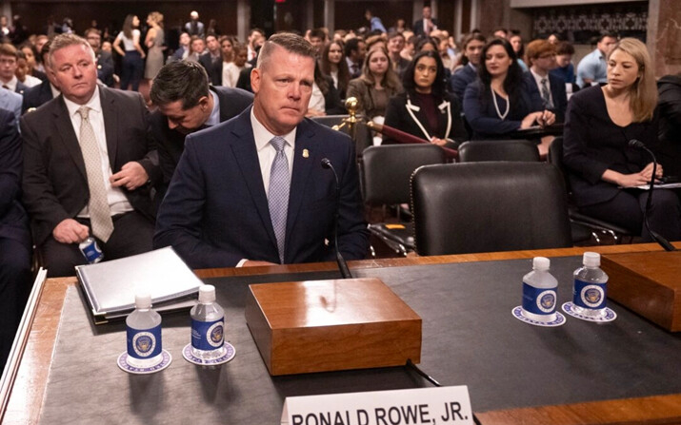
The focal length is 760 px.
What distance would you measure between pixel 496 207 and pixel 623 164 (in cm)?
175

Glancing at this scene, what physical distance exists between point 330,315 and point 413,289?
47 centimetres

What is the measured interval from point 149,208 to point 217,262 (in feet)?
4.46

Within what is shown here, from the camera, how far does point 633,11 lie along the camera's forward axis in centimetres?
1233

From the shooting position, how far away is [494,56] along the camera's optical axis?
4.86m

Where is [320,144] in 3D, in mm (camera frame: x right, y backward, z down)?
(-61, -2326, -206)

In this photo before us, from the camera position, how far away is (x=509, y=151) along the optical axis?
11.8 ft

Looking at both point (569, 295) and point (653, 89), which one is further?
point (653, 89)

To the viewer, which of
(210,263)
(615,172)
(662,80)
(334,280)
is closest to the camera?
(334,280)

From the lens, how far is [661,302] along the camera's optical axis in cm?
152

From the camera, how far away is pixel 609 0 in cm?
1209

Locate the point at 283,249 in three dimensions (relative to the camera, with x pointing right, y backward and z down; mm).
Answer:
(-171, -2281, 111)

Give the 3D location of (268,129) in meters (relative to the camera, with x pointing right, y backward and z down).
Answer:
(-0.22, -2.29, -0.25)

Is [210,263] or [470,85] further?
[470,85]

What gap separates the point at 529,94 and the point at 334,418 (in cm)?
431

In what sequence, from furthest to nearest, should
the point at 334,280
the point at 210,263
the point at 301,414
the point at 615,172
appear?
the point at 615,172
the point at 210,263
the point at 334,280
the point at 301,414

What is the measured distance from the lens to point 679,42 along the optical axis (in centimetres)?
750

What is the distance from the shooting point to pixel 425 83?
4844 mm

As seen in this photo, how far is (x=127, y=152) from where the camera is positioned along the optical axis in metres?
3.35

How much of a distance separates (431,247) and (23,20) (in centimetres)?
2076

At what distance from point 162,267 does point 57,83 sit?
192cm

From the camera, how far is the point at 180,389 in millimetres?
1220

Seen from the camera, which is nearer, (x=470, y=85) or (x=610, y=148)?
(x=610, y=148)
